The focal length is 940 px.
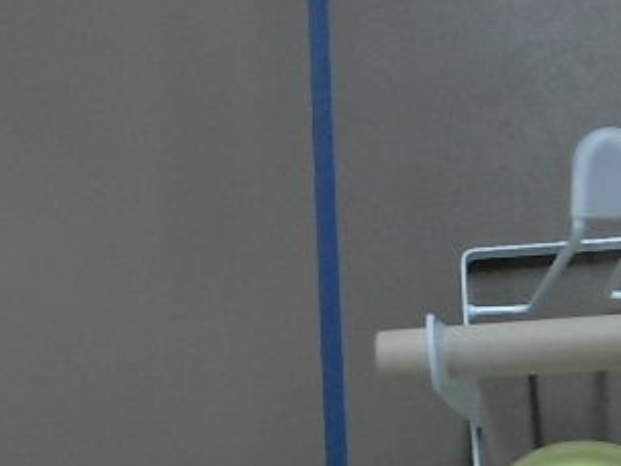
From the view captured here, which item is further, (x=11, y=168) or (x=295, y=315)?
(x=11, y=168)

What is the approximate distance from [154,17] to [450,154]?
0.565 feet

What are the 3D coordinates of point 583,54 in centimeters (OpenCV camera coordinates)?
(12.2, -8.0, 43.1)

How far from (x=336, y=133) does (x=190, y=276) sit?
0.097m

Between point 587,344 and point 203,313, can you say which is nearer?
point 587,344

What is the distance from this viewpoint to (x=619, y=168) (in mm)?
251

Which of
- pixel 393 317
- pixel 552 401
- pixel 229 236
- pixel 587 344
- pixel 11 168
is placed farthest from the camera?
pixel 11 168

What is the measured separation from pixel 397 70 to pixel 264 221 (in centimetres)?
9.5

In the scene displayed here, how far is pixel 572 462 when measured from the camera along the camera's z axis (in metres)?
0.245

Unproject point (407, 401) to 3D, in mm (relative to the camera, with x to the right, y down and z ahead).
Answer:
(42, 73, 409)

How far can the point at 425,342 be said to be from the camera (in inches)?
9.24

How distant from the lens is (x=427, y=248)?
1.392 feet

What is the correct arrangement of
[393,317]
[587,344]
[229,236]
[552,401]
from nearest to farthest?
1. [587,344]
2. [552,401]
3. [393,317]
4. [229,236]

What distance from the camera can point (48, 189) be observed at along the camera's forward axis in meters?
0.481

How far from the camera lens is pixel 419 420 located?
405mm

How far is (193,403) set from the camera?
1.420 feet

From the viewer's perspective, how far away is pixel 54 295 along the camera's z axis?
0.465 m

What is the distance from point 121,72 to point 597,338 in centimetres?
32.8

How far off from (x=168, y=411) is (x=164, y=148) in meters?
0.131

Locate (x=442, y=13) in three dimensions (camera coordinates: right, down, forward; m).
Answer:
(0.062, -0.103, 0.453)

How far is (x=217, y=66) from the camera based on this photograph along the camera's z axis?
1.559 feet

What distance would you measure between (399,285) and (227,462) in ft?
0.366

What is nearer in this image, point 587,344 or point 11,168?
point 587,344
